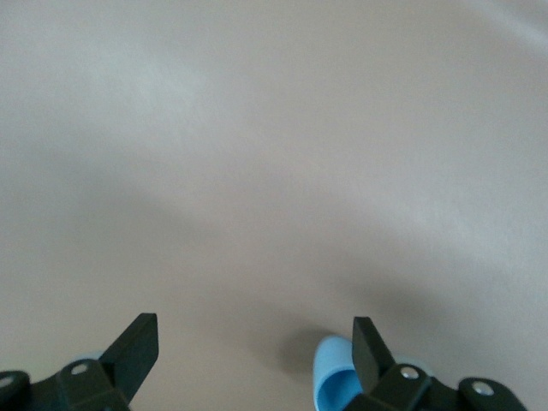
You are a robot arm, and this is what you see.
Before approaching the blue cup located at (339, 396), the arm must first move 8.6cm right and 18.3cm down.
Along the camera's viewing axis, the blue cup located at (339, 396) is 39.7cm out.
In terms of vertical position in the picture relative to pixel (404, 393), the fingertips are further up.
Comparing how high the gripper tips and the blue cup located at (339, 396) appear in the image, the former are higher.
